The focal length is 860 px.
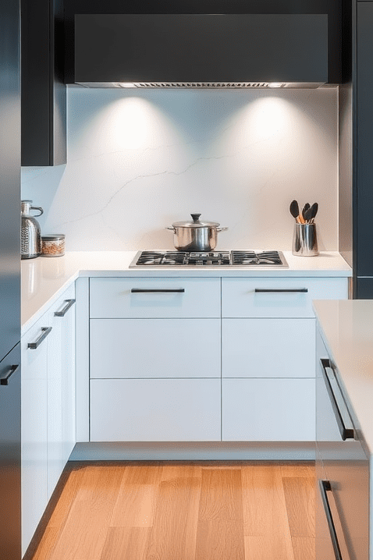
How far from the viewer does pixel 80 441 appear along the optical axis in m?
4.02

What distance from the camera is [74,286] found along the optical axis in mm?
3880

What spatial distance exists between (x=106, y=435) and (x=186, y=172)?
1.36 meters

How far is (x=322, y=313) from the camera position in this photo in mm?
2559

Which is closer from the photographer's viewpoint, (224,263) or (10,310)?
(10,310)

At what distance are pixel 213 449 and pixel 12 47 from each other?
2.25 metres

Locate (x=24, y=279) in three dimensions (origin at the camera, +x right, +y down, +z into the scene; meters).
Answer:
(-0.68, -0.01, 3.69)

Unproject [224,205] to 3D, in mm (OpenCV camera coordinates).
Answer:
(196, -386, 4444)

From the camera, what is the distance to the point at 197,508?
11.8 feet

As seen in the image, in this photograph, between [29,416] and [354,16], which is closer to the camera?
[29,416]

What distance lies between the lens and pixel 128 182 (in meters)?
4.44

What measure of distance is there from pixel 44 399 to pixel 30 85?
1.49 m

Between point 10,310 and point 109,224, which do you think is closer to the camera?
point 10,310

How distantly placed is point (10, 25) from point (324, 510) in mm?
1611

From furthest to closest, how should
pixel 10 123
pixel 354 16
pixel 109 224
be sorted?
pixel 109 224 → pixel 354 16 → pixel 10 123

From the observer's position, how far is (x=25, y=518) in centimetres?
287

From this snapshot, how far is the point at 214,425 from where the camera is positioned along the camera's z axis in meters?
3.99

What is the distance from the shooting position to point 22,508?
9.18 ft

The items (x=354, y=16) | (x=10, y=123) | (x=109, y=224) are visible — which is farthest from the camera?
(x=109, y=224)

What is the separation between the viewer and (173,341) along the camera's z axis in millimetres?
3935

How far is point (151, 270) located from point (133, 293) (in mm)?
139

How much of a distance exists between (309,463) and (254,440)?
0.31 m

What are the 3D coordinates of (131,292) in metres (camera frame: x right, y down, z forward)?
(-0.25, 0.05, 3.92)
